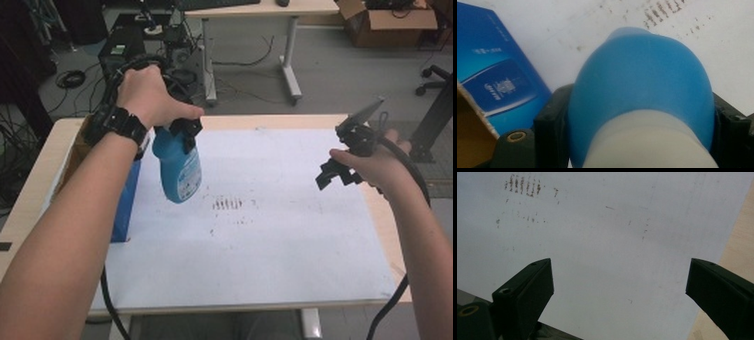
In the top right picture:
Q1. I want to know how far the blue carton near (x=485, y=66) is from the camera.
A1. 235 millimeters.

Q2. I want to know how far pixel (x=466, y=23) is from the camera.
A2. 248 millimeters.

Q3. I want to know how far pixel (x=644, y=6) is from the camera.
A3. 314 millimeters.

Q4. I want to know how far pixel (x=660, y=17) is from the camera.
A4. 315 millimeters.

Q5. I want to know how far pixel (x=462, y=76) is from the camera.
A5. 197 millimeters.

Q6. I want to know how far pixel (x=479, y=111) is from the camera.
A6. 193 millimeters.

